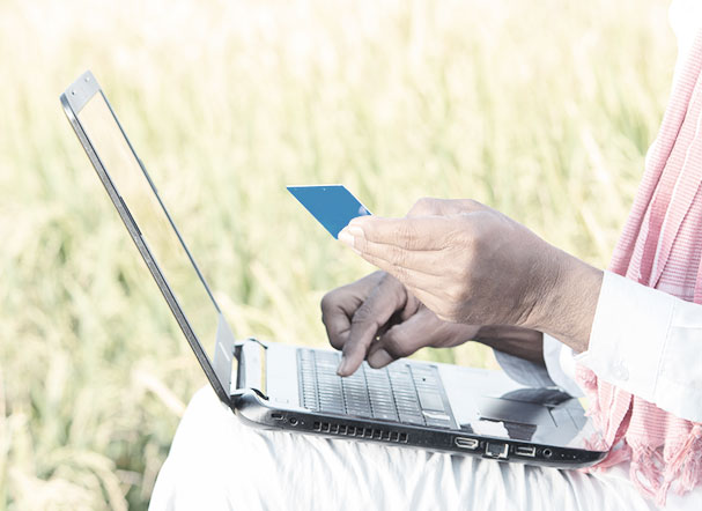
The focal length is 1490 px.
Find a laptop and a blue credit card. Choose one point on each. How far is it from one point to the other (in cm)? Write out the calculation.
Laptop: at (310, 372), depth ≈ 110.6 cm
Blue credit card: at (330, 205), depth ≈ 95.7 cm
Offset in the image plane ≈ 12.0 cm
Depth offset = 110.6 - 95.7 = 14.9 cm
Straight-line distance = √(offset in the image plane² + depth offset²) = √(12.0² + 14.9²) = 19.1 cm
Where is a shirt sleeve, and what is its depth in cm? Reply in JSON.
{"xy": [561, 365], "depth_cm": 110.2}
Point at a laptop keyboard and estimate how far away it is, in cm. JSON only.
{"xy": [372, 390], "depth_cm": 108.7}
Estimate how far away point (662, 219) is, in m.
1.032
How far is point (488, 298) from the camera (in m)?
0.955
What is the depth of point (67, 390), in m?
1.393
